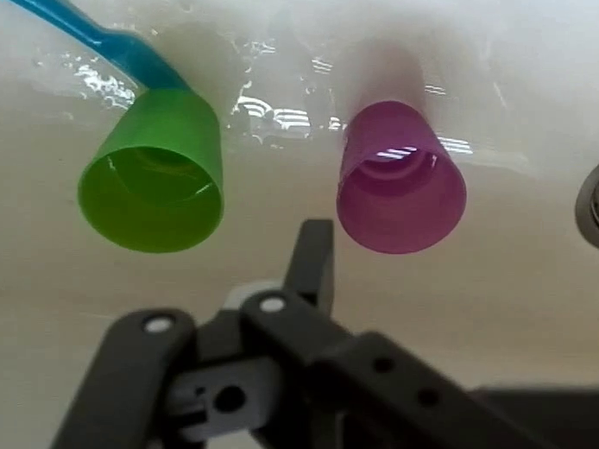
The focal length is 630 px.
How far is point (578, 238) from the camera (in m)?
0.511
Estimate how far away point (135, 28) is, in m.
0.389
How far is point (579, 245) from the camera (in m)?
0.515
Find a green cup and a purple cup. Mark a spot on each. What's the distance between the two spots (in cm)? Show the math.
Green cup: pixel (152, 178), depth ≈ 40.5 cm
Purple cup: pixel (400, 182), depth ≈ 41.9 cm
Offset in the image plane ≈ 15.9 cm
Depth offset = 41.9 − 40.5 = 1.4 cm
Straight-line distance = √(offset in the image plane² + depth offset²) = √(15.9² + 1.4²) = 16.0 cm
